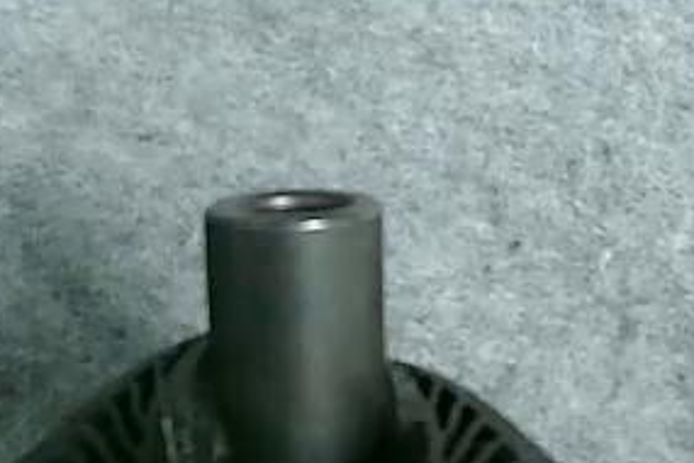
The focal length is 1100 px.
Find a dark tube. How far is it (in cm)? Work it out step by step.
Position in the image: (298, 376)
Endpoints: (205, 380), (385, 368)
Span in the image = √((385 - 205)² + (380 - 368)²) = 180 px
True span ≈ 1.9 cm
Distance = focal length · true span / span in the image = 1100 · 1.9 / 180 = 11.6 cm
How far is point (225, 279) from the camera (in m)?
0.114
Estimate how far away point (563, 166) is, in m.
0.245
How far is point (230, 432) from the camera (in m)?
0.115
